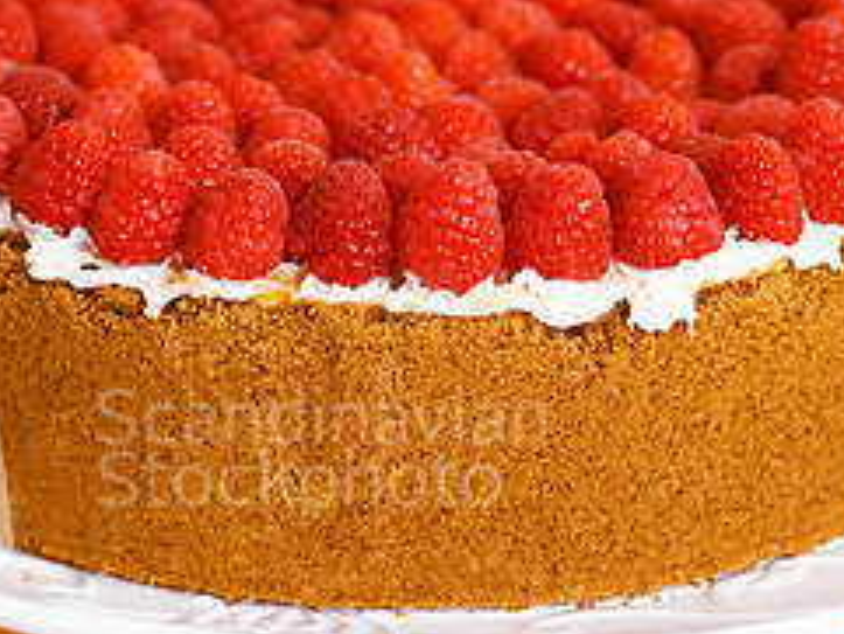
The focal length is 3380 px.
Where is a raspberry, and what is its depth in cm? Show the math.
Location: (453, 229)
Opposite edges: (439, 288), (467, 162)
Apparent size = √((467 − 439)² + (288 − 162)²) = 129 px
Physical size ≈ 2.3 cm
Depth = focal length × physical size ÷ apparent size = 3380 × 2.3 ÷ 129 = 60.3 cm
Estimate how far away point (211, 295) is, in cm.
61.1
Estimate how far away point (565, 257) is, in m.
0.605
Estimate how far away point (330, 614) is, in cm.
62.2
